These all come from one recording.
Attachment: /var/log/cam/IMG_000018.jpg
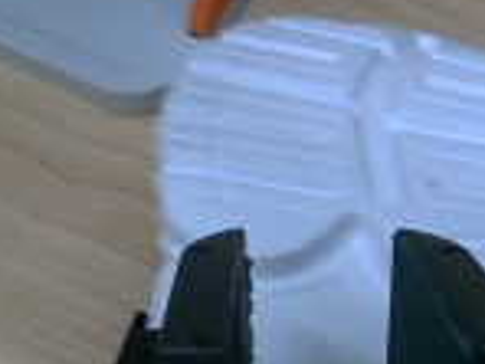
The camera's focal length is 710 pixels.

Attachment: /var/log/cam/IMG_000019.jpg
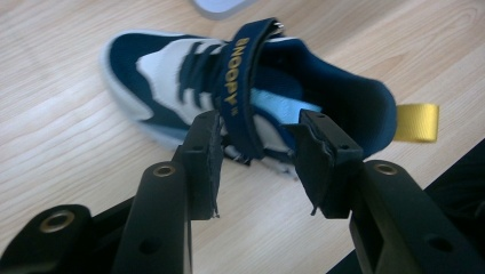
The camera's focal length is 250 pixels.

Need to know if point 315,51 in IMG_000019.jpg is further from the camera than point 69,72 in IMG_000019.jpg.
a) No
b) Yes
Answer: b
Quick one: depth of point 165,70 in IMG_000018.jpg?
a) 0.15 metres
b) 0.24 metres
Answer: b
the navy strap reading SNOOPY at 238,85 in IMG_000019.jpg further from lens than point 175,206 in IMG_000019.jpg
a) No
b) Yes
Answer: b
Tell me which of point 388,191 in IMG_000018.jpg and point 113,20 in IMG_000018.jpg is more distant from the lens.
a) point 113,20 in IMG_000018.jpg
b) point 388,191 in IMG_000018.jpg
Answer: a
